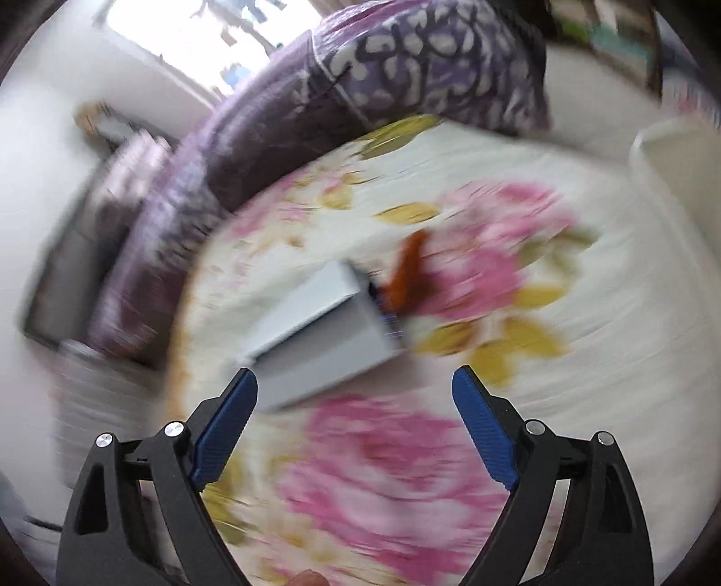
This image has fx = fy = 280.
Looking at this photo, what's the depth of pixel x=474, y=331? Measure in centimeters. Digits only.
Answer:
15.3
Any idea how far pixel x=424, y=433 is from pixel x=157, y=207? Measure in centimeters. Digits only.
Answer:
77.6
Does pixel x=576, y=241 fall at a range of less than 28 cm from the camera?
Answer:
yes
